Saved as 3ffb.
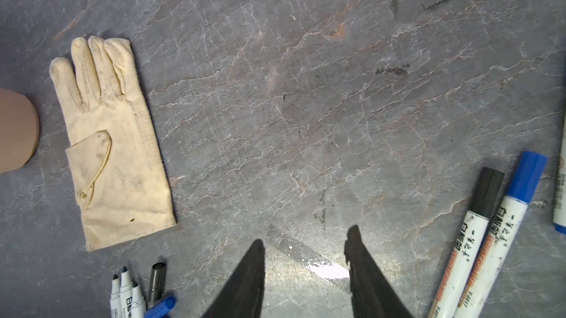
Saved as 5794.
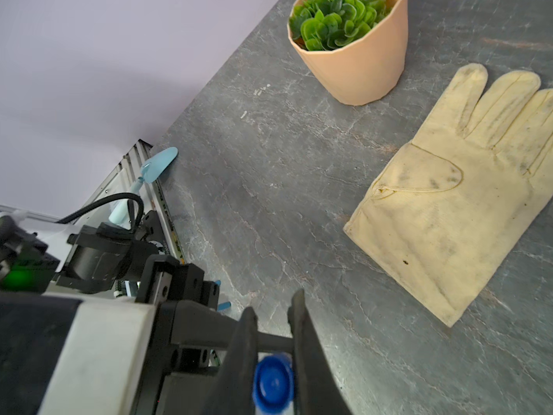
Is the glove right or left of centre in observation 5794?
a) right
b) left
a) right
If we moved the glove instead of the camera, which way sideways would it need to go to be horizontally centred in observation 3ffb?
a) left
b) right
b) right
